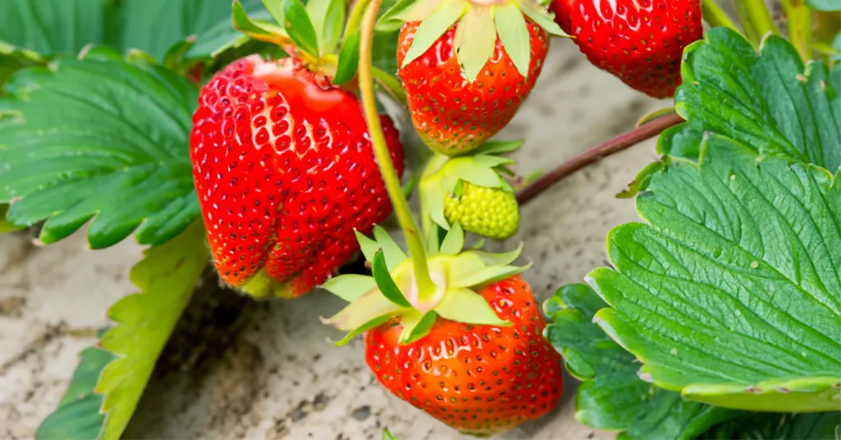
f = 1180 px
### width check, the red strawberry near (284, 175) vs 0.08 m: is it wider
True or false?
false

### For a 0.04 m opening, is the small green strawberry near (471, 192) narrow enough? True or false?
true

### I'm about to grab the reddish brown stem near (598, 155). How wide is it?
0.003 m or so.

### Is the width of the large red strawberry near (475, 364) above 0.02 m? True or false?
true

